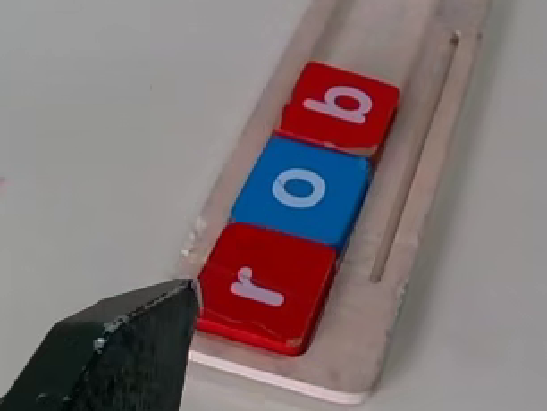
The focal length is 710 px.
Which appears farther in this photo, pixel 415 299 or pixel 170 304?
pixel 415 299

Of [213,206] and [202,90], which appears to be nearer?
[213,206]

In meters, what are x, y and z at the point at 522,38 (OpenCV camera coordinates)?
(0.090, -0.061, 0.248)

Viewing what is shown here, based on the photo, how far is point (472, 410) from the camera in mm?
170

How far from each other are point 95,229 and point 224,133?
0.050m

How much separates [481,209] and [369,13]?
0.306 feet

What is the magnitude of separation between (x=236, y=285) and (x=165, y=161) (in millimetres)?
56

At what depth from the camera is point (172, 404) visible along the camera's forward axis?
9.3 cm

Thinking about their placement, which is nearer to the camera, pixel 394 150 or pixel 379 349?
pixel 379 349

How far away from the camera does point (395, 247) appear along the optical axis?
196 millimetres

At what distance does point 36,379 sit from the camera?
2.80 inches

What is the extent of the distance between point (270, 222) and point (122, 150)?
0.058 metres

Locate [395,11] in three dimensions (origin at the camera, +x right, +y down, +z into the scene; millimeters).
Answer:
(45, -71, 258)

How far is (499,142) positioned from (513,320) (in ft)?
0.210

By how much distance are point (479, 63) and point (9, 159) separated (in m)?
0.156

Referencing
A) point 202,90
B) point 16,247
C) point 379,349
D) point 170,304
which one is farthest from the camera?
point 202,90

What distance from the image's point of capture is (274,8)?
264 mm

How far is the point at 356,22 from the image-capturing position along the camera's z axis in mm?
257

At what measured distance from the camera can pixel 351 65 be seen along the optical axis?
0.243 metres

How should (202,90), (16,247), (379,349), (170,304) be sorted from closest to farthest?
1. (170,304)
2. (379,349)
3. (16,247)
4. (202,90)

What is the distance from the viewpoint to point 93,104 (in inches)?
9.38

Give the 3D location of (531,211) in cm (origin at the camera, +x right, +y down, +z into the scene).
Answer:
(7.8, 0.2, 20.4)

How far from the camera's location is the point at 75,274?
7.89 inches
